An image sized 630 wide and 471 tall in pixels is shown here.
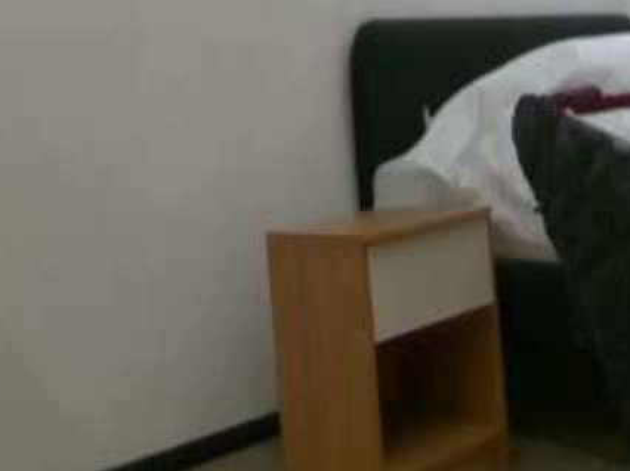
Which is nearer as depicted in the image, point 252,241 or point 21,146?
point 21,146

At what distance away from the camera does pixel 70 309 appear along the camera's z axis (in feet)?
5.21

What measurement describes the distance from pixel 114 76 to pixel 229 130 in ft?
1.10

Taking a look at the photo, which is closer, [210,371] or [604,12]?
[210,371]

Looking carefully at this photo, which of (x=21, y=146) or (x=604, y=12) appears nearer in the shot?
(x=21, y=146)

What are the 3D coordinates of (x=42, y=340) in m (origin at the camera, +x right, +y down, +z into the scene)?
(-0.603, 0.179, 1.547)

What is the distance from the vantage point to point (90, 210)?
1614 millimetres

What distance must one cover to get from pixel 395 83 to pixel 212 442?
91.6 cm

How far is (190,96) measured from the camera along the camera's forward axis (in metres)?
1.77

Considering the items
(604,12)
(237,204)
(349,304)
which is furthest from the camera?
(604,12)

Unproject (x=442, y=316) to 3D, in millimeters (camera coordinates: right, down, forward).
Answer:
(247, 119, 1582)

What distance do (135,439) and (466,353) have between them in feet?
2.52

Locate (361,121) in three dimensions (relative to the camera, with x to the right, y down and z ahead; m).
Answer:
(0.122, -0.248, 2.131)

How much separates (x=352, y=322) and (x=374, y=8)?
36.38 inches

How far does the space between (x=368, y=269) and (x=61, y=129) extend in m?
0.71

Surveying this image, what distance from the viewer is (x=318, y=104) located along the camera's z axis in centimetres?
203.8

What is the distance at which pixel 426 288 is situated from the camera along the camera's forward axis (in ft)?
5.08

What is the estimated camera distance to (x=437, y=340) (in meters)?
1.80

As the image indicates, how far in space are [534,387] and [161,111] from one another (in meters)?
1.02

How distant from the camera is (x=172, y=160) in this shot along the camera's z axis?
1.75 m

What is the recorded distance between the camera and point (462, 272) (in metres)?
1.62

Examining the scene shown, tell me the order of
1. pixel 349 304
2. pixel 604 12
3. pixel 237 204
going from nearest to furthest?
1. pixel 349 304
2. pixel 237 204
3. pixel 604 12

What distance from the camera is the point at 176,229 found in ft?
5.77
